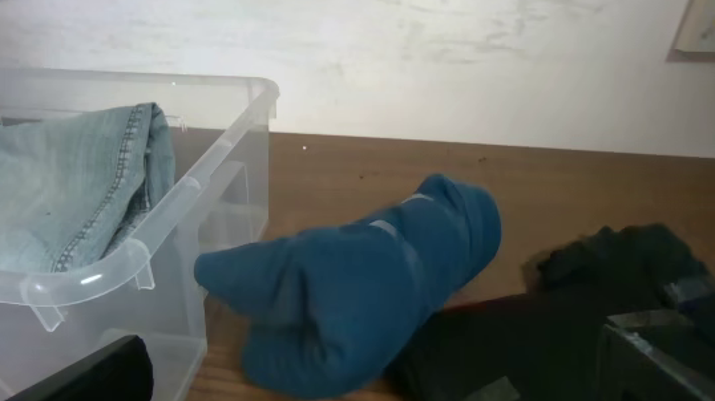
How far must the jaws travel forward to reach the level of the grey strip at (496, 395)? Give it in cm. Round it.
8 centimetres
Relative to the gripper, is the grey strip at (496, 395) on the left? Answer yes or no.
no
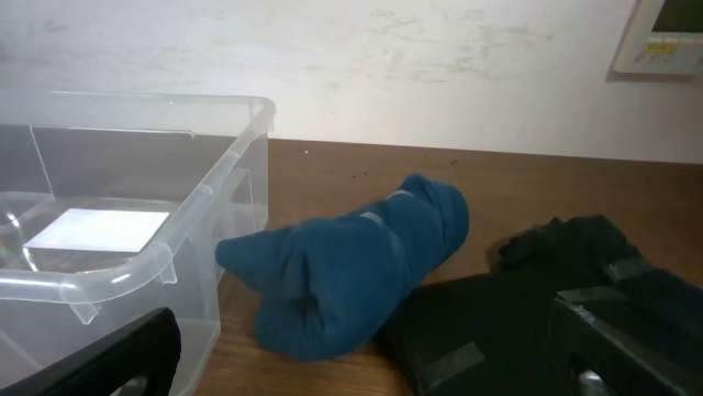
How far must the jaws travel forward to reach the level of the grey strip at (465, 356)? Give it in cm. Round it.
8 centimetres
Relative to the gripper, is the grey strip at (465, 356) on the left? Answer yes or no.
no
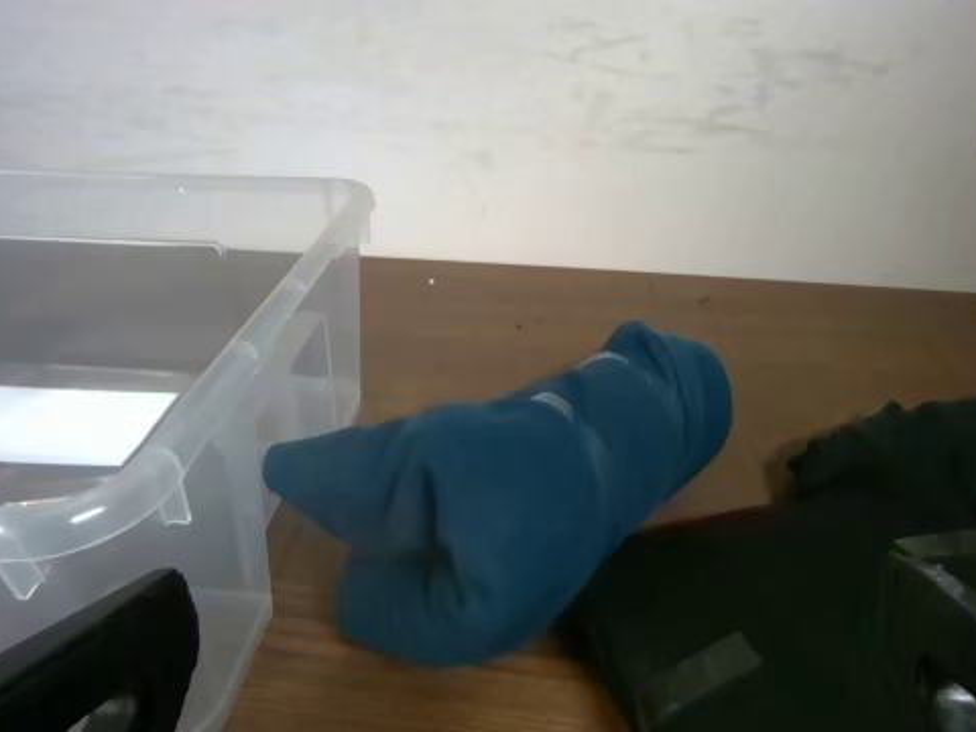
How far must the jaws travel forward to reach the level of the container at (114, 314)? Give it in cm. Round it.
33 centimetres
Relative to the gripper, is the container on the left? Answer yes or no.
yes
